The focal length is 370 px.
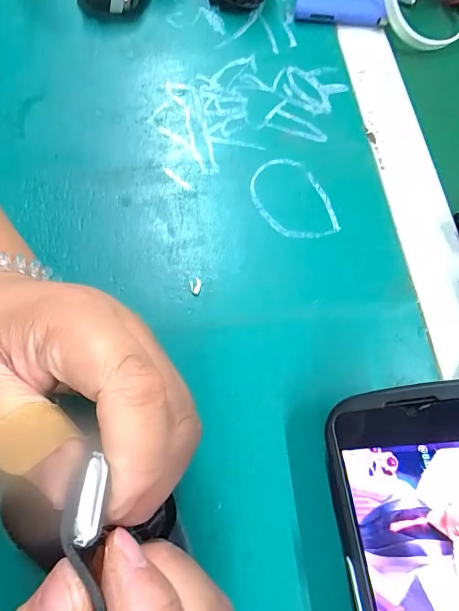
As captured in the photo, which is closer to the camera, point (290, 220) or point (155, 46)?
point (290, 220)

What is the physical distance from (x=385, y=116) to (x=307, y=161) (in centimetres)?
7.4

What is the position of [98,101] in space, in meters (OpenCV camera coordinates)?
(-0.104, -0.162, 0.283)

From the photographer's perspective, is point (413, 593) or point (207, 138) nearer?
point (413, 593)

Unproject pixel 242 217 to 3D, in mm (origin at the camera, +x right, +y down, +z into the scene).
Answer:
(8, -61, 256)

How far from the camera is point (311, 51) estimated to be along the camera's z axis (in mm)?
305

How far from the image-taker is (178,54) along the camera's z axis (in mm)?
303

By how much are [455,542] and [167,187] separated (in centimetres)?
24.8

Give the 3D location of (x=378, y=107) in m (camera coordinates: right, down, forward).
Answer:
(0.114, -0.153, 0.290)

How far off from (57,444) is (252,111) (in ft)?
0.886

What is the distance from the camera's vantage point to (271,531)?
198 millimetres

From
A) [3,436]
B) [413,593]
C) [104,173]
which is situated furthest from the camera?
[104,173]

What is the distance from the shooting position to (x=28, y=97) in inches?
11.05

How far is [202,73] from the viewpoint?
0.295m

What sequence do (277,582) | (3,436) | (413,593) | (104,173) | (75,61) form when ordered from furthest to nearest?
(75,61) → (104,173) → (277,582) → (413,593) → (3,436)

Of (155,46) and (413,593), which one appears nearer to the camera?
(413,593)

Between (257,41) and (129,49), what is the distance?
10.9 centimetres

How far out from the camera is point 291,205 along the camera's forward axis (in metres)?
0.259

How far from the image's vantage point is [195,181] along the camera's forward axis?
263mm

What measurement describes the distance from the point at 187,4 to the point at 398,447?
0.380 m

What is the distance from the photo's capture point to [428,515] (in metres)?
0.167

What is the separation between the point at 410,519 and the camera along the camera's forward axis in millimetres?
170

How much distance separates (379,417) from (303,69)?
26.9cm
